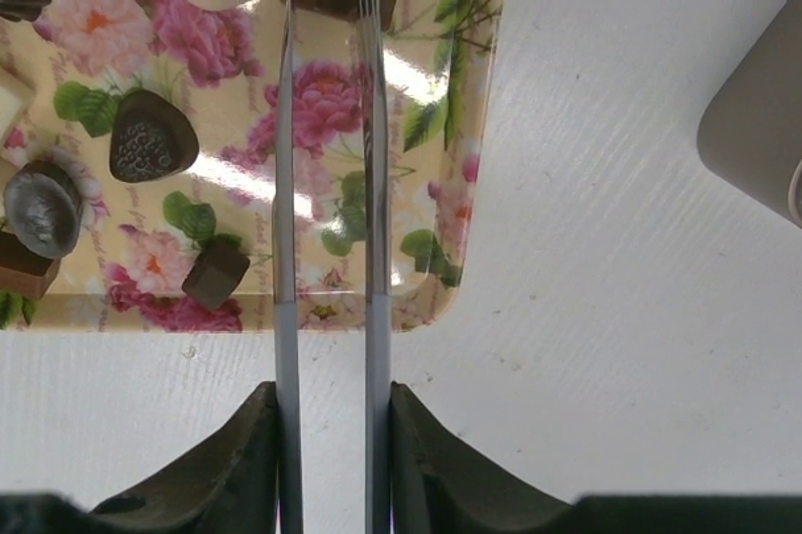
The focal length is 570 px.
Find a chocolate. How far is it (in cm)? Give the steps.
Position in the image: (154, 136)
Edge pixels: (153, 92), (153, 179)
Apparent size = 179 - 92 = 87 px
Physical size ≈ 2.9 cm
Distance from the camera = focal length * physical size / apparent size = 570 * 2.9 / 87 = 19.0 cm
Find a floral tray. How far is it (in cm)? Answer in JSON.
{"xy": [439, 198], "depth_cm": 22.3}
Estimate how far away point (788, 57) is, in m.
0.18
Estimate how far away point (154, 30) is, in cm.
18.7
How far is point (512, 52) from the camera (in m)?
0.20
